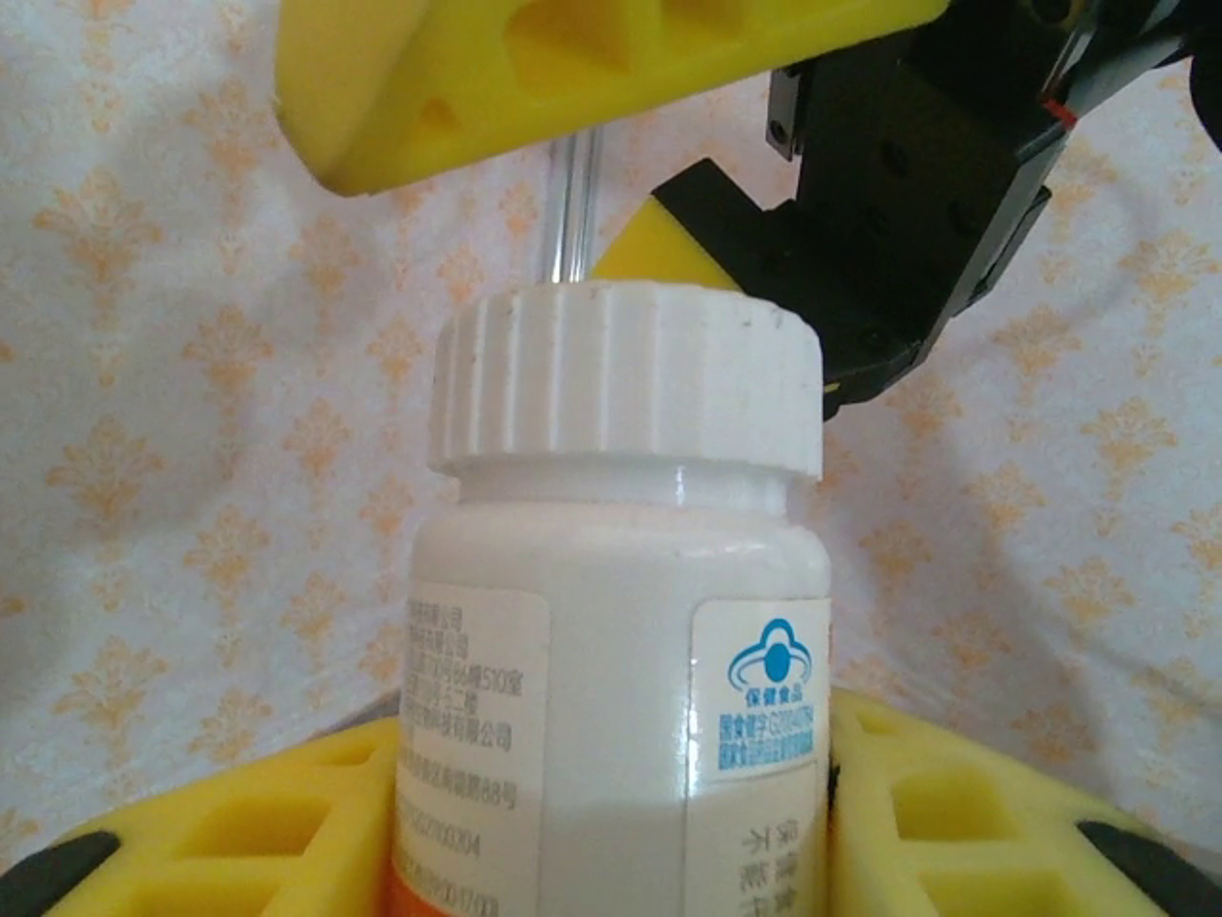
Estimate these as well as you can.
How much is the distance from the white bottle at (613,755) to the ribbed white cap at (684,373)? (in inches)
1.2 in.

